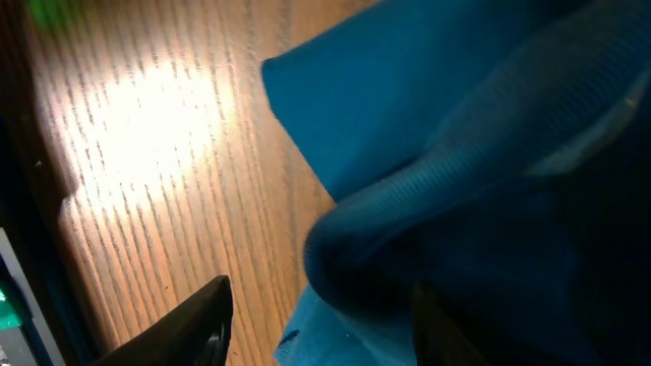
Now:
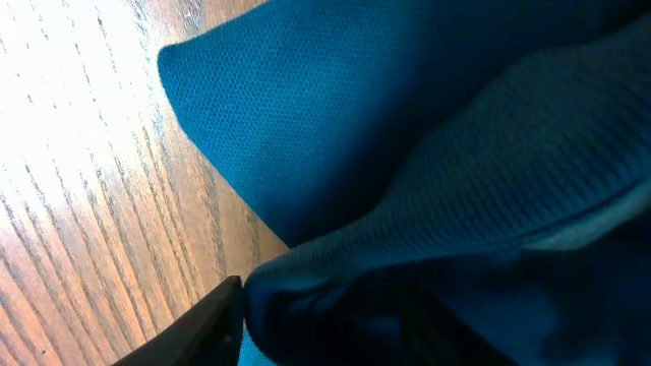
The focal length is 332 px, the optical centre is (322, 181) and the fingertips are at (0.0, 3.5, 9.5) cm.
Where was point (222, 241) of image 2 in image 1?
[294, 210]
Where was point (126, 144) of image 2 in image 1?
[234, 133]
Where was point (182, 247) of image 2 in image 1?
[265, 213]
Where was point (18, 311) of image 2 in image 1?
[156, 252]
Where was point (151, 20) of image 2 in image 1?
[257, 50]
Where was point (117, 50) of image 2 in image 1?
[235, 70]
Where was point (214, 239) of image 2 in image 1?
[288, 208]
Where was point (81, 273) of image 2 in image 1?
[197, 228]
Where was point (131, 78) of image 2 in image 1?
[242, 88]
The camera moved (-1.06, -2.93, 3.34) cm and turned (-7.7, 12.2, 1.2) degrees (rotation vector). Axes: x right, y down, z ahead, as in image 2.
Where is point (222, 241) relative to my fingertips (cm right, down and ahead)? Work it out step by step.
Match in image 1: (294, 210)
Lens distortion: small
With the camera's turn undone = (294, 210) rotated by (7.7, -12.2, -1.2) degrees = (221, 167)
Parallax in y = 167 - 241 = -74 px
Pixels from centre = 167 - 181 = -14 px
Depth = (focal length · move down - pixels from centre · move ahead) / parallax = (332 · (-2.93) - (-14) · 3.34) / (-74) = (-972.76 - (-46.76)) / (-74) = -926 / (-74) = 12.5 cm
Right of the camera = (x - centre x) · depth / focal length = (222 - 322) · 12.5 / 332 = -3.8 cm
Down from the camera = (y - centre y) · depth / focal length = (241 - 181) · 12.5 / 332 = 2.3 cm
Offset = (right, down, depth) - fingertips = (-3.8, 2.3, 12.5) - (0.0, 3.5, 9.5) = (-3.8, -1.2, 3.0) cm
Between the fingers? no
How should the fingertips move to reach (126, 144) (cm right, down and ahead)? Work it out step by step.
Match in image 1: (234, 133)
Lens distortion: small
With the camera's turn undone = (234, 133) rotated by (7.7, -12.2, -1.2) degrees = (147, 83)
Parallax in y = 83 - 144 = -61 px
Pixels from centre = 83 - 181 = -98 px
Depth = (focal length · move down - pixels from centre · move ahead) / parallax = (332 · (-2.93) - (-98) · 3.34) / (-61) = (-972.76 - (-327.32)) / (-61) = -645.44 / (-61) = 10.6 cm
Right of the camera = (x - centre x) · depth / focal length = (126 - 322) · 10.6 / 332 = -6.3 cm
Down from the camera = (y - centre y) · depth / focal length = (144 - 181) · 10.6 / 332 = -1.2 cm
Offset = (right, down, depth) - fingertips = (-6.3, -1.2, 10.6) - (0.0, 3.5, 9.5) = (-6.3, -4.7, 1.1) cm
Between the fingers? no
